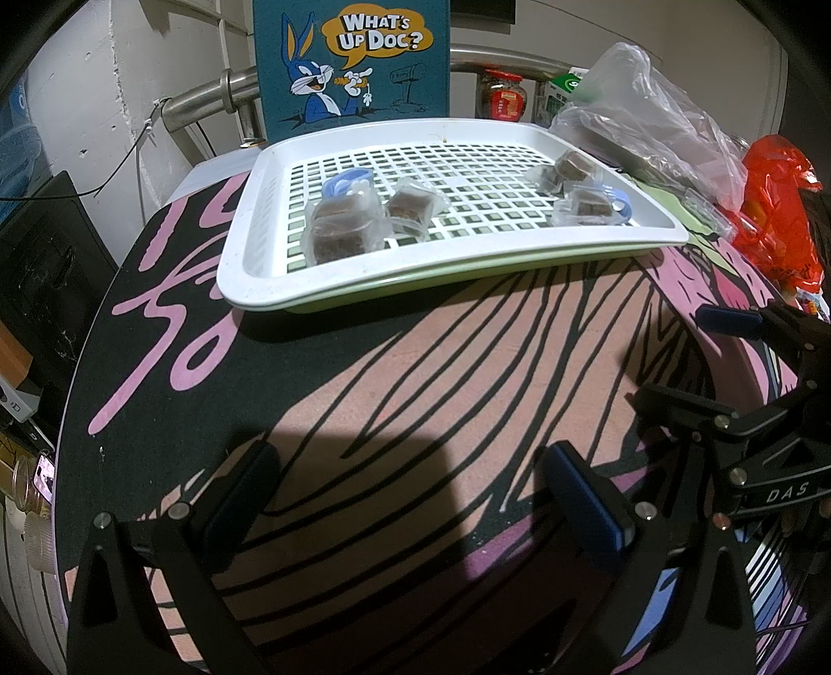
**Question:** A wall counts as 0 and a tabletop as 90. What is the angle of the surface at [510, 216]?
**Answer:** 89 deg

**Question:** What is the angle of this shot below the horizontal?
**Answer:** 51 deg

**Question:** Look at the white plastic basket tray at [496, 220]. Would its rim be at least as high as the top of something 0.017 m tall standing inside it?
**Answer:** Yes

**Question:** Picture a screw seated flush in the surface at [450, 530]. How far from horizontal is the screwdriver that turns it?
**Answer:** 90 deg

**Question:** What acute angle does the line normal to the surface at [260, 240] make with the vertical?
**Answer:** 75 deg

